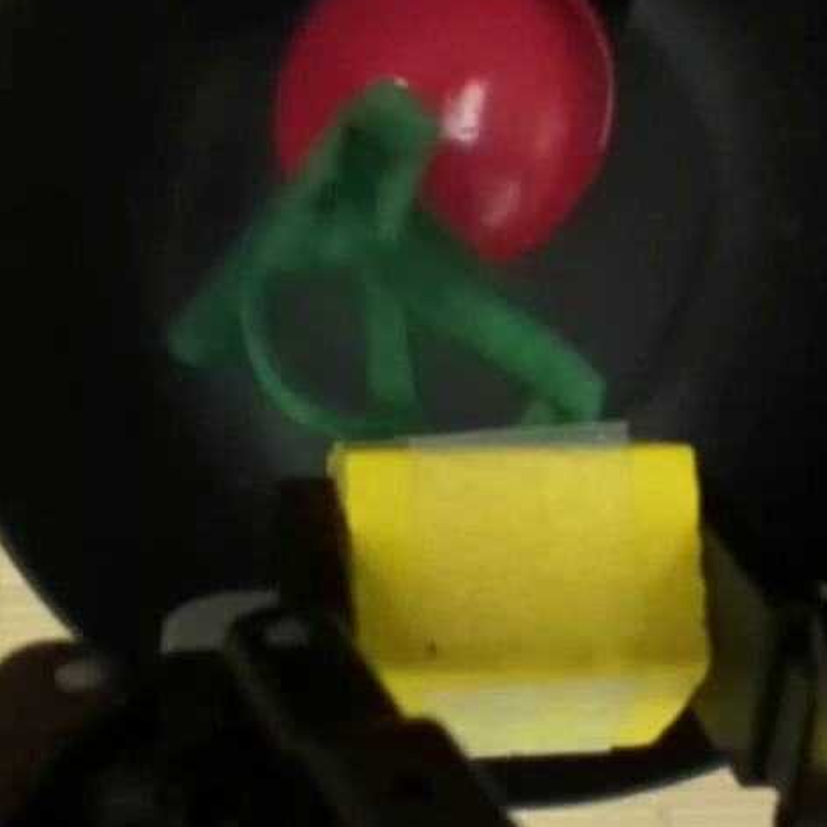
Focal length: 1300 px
### how wide is the yellow block, more than 31 mm? Answer yes or no.
Yes

### Work out how far the yellow block is from the camera's viewpoint.
149 mm

